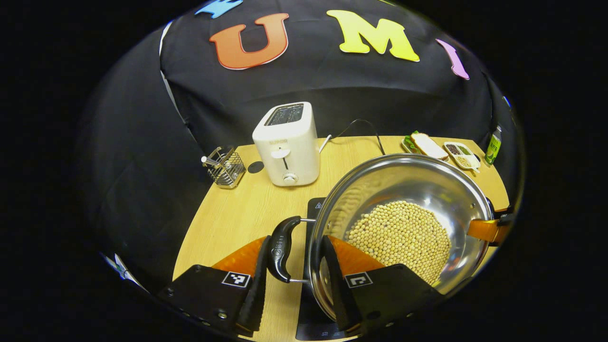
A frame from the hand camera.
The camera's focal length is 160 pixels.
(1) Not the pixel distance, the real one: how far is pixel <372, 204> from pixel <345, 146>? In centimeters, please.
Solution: roughly 28.9 centimeters
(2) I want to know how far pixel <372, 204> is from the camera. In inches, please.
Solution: roughly 8.3 inches
